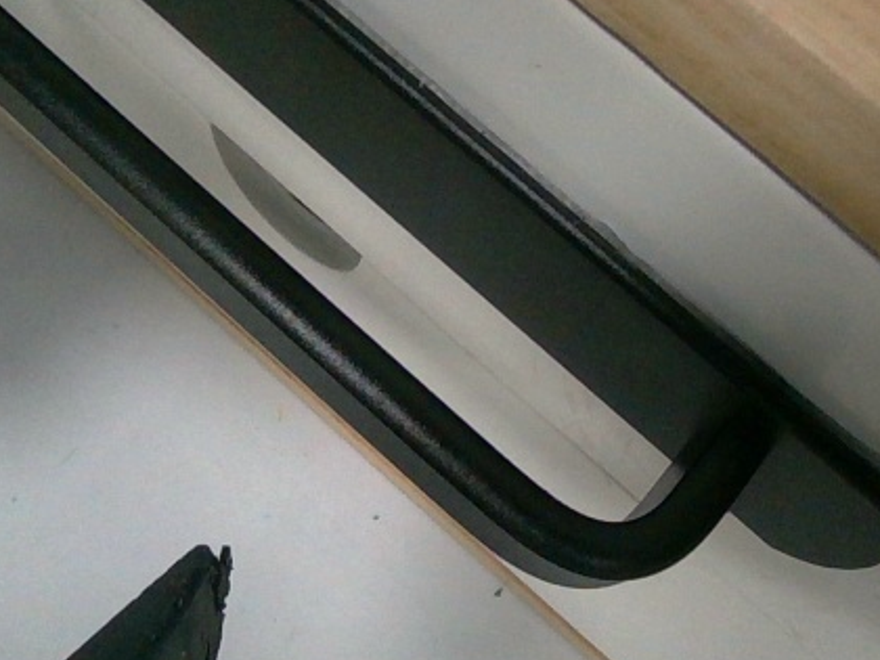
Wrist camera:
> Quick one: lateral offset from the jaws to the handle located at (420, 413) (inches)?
left: 0.5 inches
